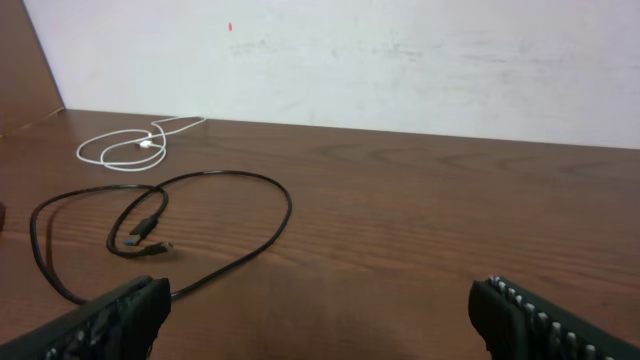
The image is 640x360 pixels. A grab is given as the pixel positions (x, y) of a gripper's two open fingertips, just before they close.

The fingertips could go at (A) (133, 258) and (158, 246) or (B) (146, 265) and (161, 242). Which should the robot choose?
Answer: B

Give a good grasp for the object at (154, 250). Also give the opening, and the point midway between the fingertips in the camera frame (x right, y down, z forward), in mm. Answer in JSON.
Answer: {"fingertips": [[146, 268], [165, 239]], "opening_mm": 40, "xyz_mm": [-164, 72, 319]}

